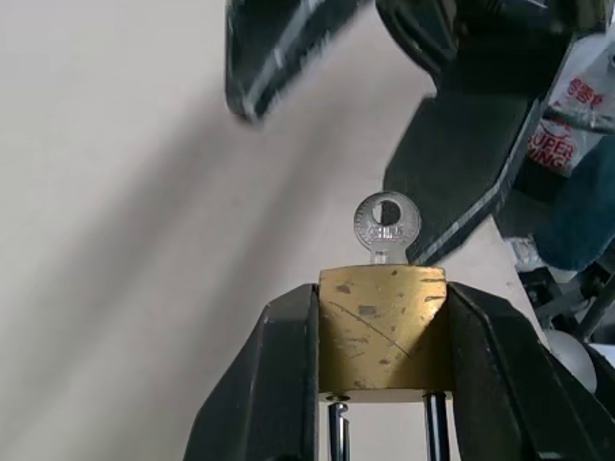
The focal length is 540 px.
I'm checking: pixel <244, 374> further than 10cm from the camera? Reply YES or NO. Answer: NO
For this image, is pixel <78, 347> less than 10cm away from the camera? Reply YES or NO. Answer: NO
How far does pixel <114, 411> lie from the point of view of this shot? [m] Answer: about 0.189m
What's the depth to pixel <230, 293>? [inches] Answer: about 9.2in
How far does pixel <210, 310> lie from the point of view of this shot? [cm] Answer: about 22.5cm
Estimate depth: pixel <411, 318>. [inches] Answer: about 3.6in
